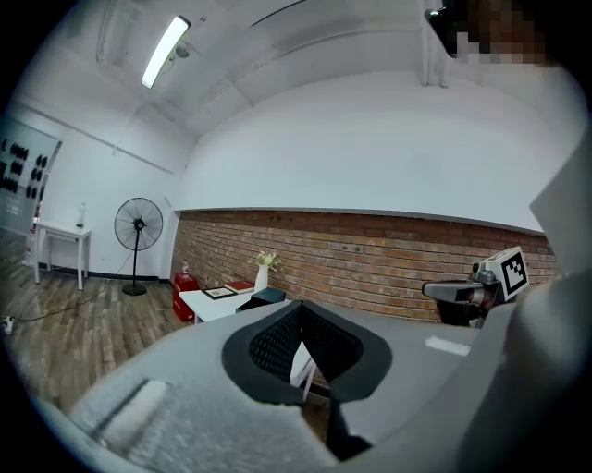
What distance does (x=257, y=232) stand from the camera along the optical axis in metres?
1.26

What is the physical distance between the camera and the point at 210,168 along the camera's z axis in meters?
1.71

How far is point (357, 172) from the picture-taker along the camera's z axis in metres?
0.81

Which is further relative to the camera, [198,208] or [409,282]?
[198,208]

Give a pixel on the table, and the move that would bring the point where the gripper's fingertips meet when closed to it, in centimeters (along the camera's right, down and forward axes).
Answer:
(215, 303), offset (-47.7, 35.2, 58.3)

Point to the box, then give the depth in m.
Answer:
(269, 297), 0.826 m

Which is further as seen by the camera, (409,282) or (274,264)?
(274,264)

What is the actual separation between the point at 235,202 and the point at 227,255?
0.57m

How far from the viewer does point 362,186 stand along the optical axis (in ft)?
2.58

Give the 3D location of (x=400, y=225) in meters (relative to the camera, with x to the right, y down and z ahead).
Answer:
(0.654, -0.050, 0.770)

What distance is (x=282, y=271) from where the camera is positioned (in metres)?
1.07

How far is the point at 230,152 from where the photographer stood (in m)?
1.54

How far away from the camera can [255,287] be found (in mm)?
981

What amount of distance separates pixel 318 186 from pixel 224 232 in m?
1.18

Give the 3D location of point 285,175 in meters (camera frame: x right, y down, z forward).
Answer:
(-0.093, -0.468, 1.060)

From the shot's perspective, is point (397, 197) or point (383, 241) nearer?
point (397, 197)

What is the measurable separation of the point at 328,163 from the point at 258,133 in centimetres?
103.3

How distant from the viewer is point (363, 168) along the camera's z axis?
798 mm

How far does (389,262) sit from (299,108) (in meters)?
1.66
